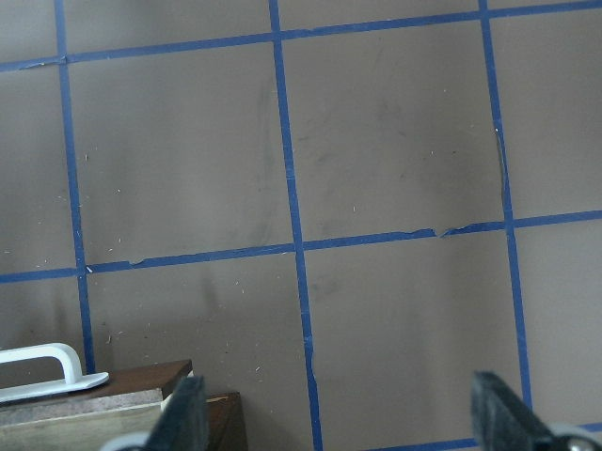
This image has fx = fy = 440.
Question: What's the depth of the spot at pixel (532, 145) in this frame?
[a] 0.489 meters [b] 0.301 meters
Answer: a

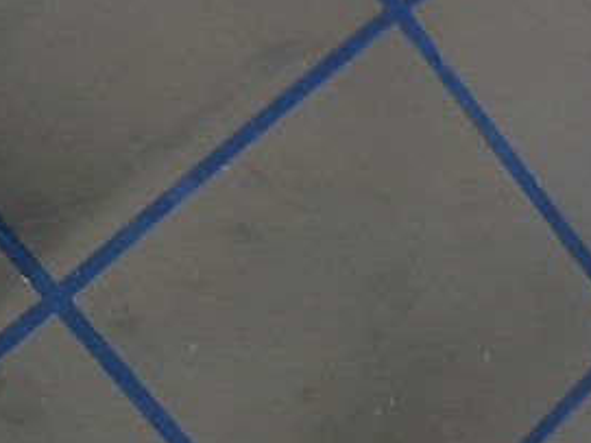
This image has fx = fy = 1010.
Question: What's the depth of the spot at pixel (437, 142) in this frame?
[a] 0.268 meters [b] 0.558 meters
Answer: b

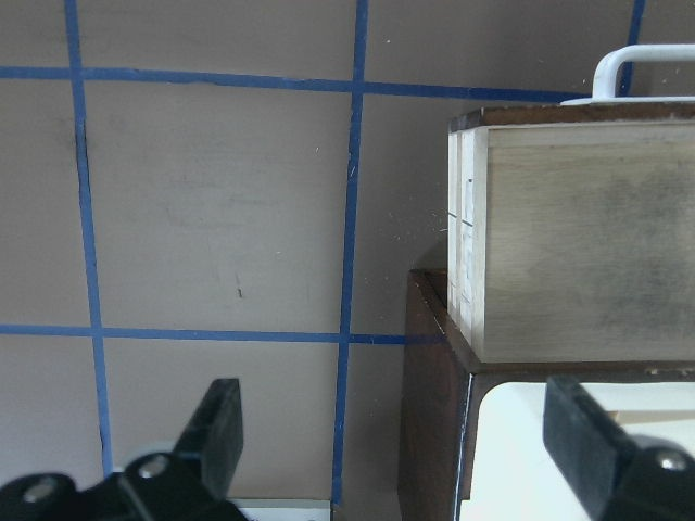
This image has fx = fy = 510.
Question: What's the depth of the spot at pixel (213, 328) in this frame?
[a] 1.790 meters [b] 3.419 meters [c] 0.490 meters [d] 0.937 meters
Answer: c

